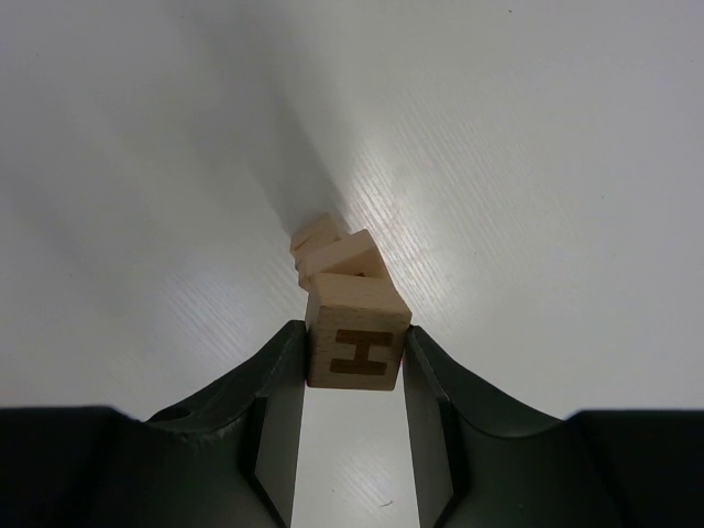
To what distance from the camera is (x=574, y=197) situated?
0.295 meters

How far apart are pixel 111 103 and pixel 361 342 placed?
213mm

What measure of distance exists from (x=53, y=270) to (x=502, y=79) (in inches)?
11.97

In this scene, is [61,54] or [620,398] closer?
[61,54]

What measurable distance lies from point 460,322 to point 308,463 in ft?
0.539

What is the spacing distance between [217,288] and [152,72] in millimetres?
134

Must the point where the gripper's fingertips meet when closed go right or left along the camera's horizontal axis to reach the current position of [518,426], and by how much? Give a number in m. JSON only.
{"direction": "right", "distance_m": 0.018}

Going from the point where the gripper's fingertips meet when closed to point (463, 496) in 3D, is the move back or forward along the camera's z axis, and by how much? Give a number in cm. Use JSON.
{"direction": "back", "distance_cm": 8.4}

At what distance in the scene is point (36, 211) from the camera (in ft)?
0.846

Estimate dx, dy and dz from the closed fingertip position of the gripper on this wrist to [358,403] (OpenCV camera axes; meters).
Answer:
(0.001, 0.080, 0.180)

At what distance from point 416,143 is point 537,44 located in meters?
0.093

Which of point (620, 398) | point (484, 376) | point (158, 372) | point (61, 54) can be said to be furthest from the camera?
point (620, 398)

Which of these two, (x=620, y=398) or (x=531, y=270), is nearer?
(x=531, y=270)

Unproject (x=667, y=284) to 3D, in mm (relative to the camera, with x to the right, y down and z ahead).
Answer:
(234, 11, 326)

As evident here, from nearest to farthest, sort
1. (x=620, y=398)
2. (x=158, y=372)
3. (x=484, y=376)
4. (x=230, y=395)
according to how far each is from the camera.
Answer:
(x=230, y=395) < (x=158, y=372) < (x=484, y=376) < (x=620, y=398)

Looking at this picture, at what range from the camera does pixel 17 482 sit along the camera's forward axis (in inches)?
1.20

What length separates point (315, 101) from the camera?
256 millimetres

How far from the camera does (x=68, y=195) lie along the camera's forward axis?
0.257m

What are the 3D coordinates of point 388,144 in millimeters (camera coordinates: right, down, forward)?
(18, -77, 269)

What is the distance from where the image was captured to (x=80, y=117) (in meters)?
0.244

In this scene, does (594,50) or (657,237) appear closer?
(594,50)

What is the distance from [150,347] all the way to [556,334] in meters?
0.295

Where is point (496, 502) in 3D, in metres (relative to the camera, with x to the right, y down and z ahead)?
(0.018, 0.030, 0.056)

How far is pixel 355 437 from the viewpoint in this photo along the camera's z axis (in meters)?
0.339

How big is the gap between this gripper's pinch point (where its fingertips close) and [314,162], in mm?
149

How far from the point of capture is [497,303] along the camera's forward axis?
12.36 inches

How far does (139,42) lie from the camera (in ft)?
0.771
